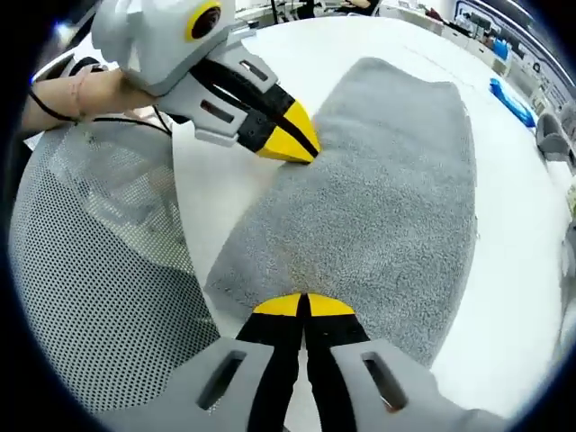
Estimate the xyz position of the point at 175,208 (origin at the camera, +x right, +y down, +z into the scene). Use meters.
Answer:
(-0.133, -0.001, 0.175)

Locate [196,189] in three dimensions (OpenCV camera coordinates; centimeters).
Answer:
(-10.7, -2.1, 17.8)

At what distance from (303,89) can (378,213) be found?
7.74 inches

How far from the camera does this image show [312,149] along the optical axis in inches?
6.24

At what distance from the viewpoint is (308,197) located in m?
0.15

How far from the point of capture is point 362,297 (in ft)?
0.37

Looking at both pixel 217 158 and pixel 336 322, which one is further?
pixel 217 158

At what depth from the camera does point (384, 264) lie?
11.9 centimetres

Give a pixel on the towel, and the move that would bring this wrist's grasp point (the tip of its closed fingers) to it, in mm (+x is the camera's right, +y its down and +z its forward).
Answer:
(387, 198), offset (56, -64, 5)

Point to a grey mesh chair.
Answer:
[99, 270]

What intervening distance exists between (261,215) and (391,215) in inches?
3.95

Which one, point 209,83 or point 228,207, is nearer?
point 209,83

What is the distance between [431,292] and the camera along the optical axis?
102 millimetres

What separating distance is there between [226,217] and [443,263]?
0.600ft

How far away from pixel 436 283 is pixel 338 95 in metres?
0.22

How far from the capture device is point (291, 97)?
0.446 feet

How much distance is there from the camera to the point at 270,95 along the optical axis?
0.423ft

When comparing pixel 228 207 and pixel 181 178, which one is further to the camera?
pixel 181 178

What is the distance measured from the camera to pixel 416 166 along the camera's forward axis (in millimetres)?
144
